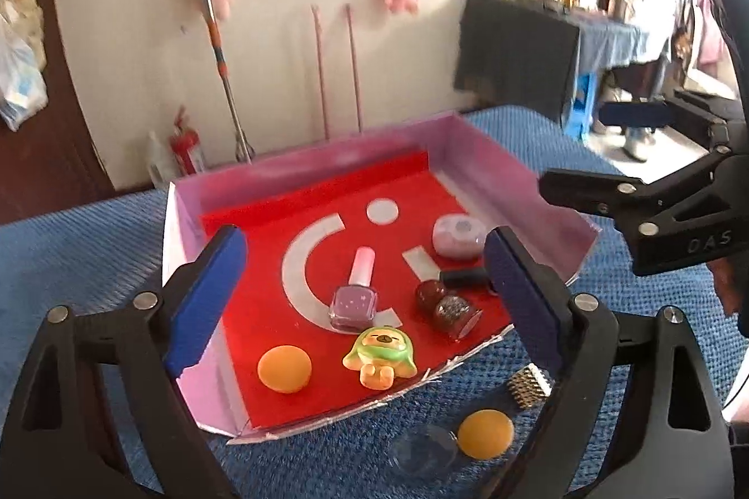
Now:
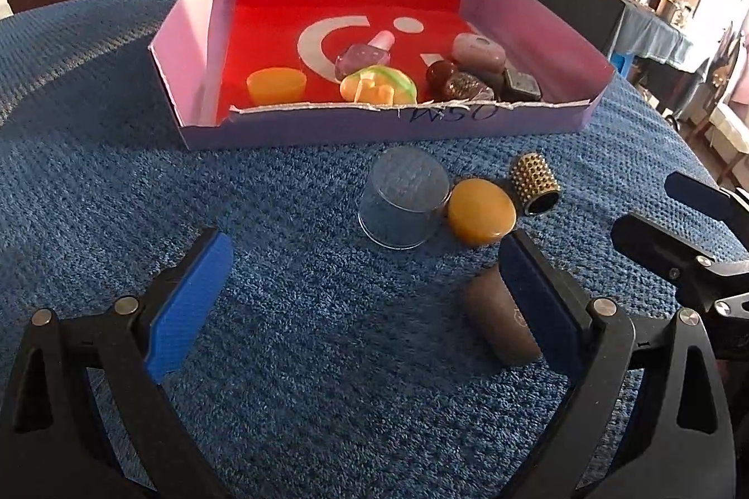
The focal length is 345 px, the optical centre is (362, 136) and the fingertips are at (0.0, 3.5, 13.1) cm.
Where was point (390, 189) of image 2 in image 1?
[406, 466]
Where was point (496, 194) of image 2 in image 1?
[496, 420]
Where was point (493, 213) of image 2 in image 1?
[494, 437]
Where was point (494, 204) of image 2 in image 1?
[496, 430]
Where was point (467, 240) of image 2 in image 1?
[479, 458]
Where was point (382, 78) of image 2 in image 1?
[379, 361]
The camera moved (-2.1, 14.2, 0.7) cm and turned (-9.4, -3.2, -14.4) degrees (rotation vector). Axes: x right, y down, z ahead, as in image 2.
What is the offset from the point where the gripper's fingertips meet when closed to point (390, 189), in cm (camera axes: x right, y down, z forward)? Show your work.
Same point in image 1: (406, 466)
Lens distortion: too large to triangulate
Depth ≈ 14.7 cm
Right of the camera = (x − centre x) × depth ÷ focal length = (390 − 362) × 14.7 ÷ 345 = 1.2 cm
Down from the camera = (y − centre y) × depth ÷ focal length = (189 − 136) × 14.7 ÷ 345 = 2.3 cm
From the fingertips = (right, down, depth) − fingertips = (1.2, 2.3, 14.7) − (0.0, 3.5, 13.1) = (1.2, -1.2, 1.6) cm
Between the fingers? no
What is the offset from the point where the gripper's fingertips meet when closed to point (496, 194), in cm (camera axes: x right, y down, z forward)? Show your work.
Same point in image 1: (496, 420)
Lens distortion: too large to triangulate
Depth ≈ 17.2 cm
Right of the camera ≈ 7.1 cm
Down from the camera ≈ 3.1 cm
From the fingertips = (right, down, depth) − fingertips = (7.1, 3.1, 17.2) − (0.0, 3.5, 13.1) = (7.1, -0.4, 4.1) cm
Between the fingers? no
